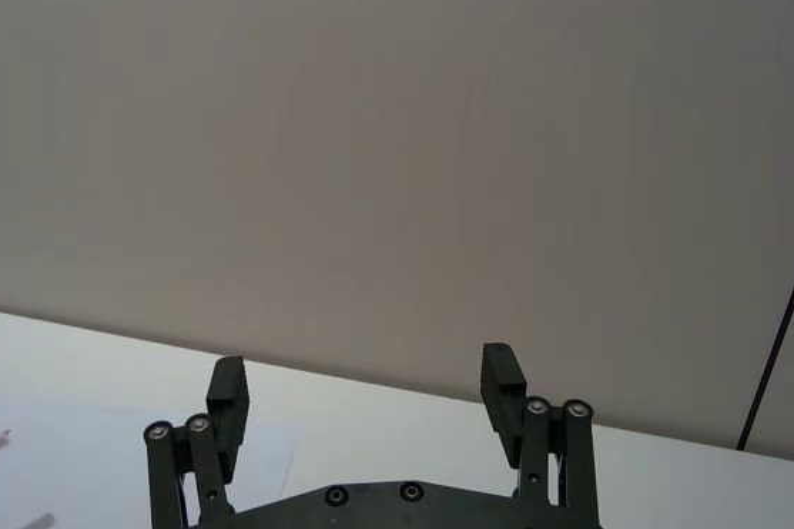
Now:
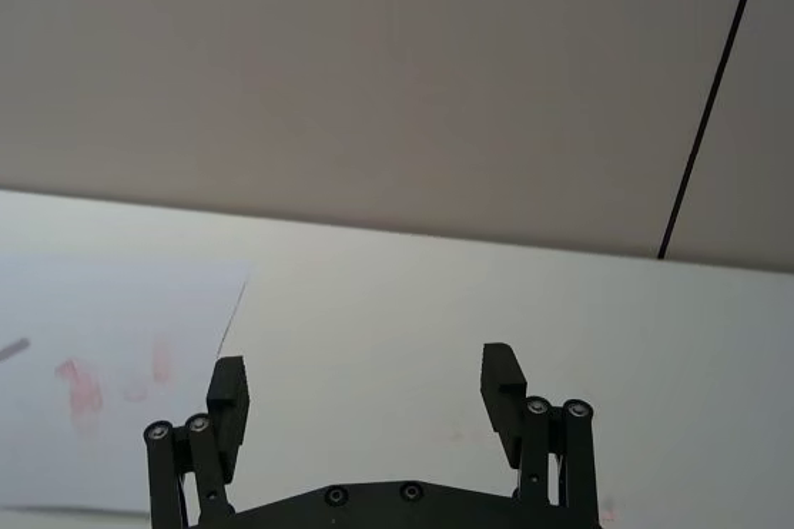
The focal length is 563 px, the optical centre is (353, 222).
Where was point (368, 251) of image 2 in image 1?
[422, 423]
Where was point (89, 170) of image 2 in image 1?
[131, 307]
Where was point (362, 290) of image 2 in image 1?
[419, 473]
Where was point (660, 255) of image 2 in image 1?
[739, 447]
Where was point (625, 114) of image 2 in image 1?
[703, 301]
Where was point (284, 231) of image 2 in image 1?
[331, 391]
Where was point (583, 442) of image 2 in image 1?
on the gripper
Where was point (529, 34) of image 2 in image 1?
[606, 216]
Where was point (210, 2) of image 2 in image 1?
[280, 159]
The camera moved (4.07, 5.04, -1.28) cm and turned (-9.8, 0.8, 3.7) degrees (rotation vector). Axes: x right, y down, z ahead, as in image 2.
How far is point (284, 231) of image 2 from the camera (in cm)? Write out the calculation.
Match in image 1: (331, 391)
Lens distortion: small
Corrected for the turn = (331, 391) rotated by (9.8, -0.8, -3.7) degrees = (332, 292)
Parallax in y = 292 − 231 = 61 px
Pixels from centre = 292 − 222 = 70 px
Depth = (focal length × move down − pixels from centre × move ahead) / parallax = (563 × 5.04 − 70 × (-1.28)) / 61 = (2837.52 − (-89.6)) / 61 = 2927.12 / 61 = 48.0 cm
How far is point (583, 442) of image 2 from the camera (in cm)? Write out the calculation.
Match in image 1: it moves with the camera, so can't triangulate
Depth ≈ 14.3 cm
